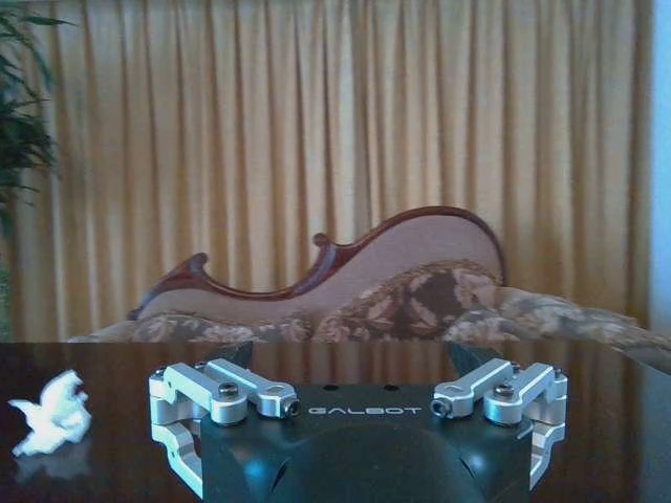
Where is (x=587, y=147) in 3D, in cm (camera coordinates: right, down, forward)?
(143.8, -60.3, 228.8)

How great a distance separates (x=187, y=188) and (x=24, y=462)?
7.253ft

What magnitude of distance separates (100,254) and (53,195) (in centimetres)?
44.2

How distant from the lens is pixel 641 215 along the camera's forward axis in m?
2.253

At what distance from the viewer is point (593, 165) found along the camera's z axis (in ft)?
7.529

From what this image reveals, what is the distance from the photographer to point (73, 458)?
33.6 cm

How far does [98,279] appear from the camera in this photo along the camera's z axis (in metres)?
2.433

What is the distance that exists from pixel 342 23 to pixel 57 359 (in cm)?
224.9

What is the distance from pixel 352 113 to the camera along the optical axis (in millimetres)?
2270

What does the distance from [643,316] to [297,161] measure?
2106 mm

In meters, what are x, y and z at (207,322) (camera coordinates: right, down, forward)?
(-0.502, 0.274, 1.649)

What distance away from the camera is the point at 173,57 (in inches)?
92.16

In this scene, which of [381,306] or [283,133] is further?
[283,133]

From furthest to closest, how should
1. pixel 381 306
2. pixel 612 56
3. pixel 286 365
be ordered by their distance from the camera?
1. pixel 612 56
2. pixel 381 306
3. pixel 286 365

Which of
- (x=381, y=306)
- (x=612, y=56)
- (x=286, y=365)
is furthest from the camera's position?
(x=612, y=56)

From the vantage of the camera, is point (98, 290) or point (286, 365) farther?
point (98, 290)

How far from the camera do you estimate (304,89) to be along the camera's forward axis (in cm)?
230.6

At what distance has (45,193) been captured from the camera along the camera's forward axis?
2410 mm

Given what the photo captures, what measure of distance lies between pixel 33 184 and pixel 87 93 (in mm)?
627

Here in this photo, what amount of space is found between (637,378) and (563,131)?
2.167 m

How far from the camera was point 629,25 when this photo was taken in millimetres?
2223

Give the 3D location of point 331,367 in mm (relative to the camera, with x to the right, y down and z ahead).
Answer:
(0, 145, 528)

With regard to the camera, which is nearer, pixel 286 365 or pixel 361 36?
pixel 286 365
